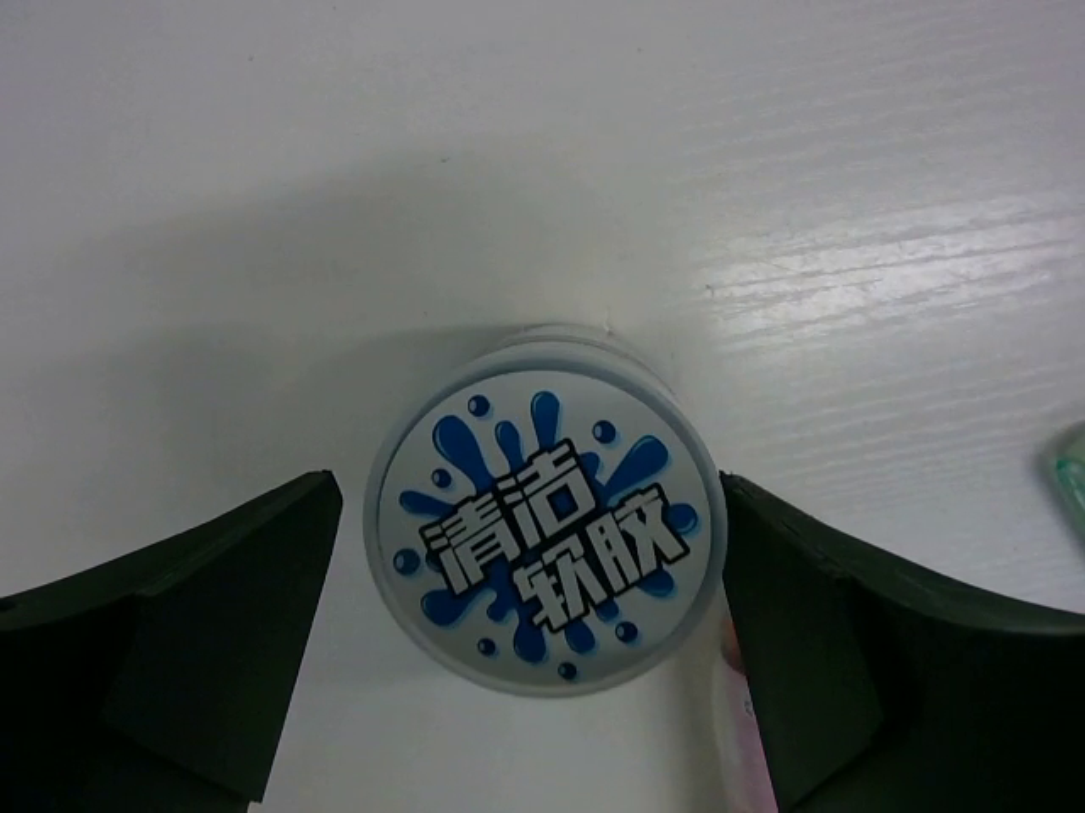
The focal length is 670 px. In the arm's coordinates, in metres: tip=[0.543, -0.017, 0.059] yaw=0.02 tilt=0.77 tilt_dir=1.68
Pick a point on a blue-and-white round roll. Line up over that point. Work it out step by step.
Blue-and-white round roll: at (546, 508)
Going straight down, the gripper lands at: (518, 489)
Error right in the picture ~ 0.009 m
Error up in the picture ~ 0.004 m
Picture right, in the arm's axes = (cos(yaw), sin(yaw)) = (cos(0.02), sin(0.02)) = (1.000, 0.020)
Picture up, in the arm's axes = (-sin(yaw), cos(yaw)) = (-0.020, 1.000)
Move = error right * picture right + error up * picture up = 0.009 * (1.000, 0.020) + 0.004 * (-0.020, 1.000) = (0.009, 0.004) m
Goal = tip + move = (0.543, -0.017) + (0.009, 0.004) = (0.552, -0.013) m
Length of the move = sqrt(0.009**2 + 0.004**2) = 0.010 m
Lined up already (within 0.02 m)? 0.010 < 0.02, so yes
